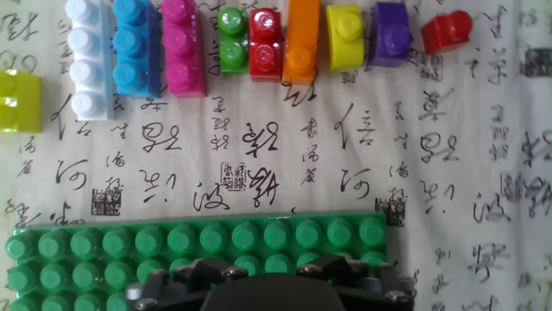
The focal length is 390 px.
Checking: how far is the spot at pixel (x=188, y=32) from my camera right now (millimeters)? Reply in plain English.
Looks like 375mm.
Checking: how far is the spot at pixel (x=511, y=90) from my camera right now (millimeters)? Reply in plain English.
Looks like 424mm.
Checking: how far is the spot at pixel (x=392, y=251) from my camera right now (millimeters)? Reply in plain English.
Looks like 421mm.
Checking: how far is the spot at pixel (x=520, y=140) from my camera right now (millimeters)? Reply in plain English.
Looks like 424mm.
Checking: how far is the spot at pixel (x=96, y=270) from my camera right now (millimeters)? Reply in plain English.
Looks like 390mm.
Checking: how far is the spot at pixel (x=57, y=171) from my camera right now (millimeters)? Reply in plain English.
Looks like 420mm.
